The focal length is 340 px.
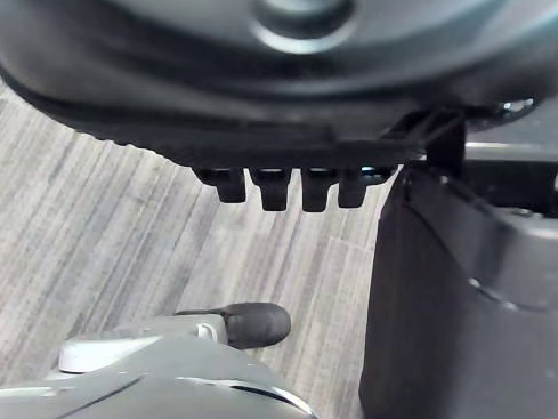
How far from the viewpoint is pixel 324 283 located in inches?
22.21

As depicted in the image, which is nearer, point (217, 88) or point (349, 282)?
point (217, 88)

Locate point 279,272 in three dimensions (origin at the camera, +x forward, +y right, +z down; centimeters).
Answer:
(55.9, 0.0, 10.5)

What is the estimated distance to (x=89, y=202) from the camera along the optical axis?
0.551 meters

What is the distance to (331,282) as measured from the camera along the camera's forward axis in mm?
566

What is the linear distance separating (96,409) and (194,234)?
1.563 feet

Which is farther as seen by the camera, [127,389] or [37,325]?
[37,325]

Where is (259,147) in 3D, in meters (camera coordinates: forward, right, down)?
(0.070, -0.004, -0.012)

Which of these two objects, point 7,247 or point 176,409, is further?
point 7,247

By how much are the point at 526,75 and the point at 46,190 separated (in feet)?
2.089

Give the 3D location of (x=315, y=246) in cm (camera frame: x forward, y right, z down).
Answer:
(57.7, 6.3, 6.3)

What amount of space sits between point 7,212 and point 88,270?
147 mm

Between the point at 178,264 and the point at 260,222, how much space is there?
0.482 ft

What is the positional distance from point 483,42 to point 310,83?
0.077ft

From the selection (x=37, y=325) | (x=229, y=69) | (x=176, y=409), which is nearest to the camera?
(x=229, y=69)

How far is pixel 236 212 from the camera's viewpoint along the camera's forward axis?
574 mm

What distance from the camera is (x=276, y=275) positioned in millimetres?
558

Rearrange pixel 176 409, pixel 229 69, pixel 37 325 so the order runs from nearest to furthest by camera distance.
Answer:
pixel 229 69 → pixel 176 409 → pixel 37 325

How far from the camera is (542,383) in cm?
4.0

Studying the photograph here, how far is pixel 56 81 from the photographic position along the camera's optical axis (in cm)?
5.5

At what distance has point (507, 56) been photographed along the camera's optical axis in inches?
1.82

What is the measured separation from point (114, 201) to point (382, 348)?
569 millimetres

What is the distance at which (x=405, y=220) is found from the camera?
0.060 meters
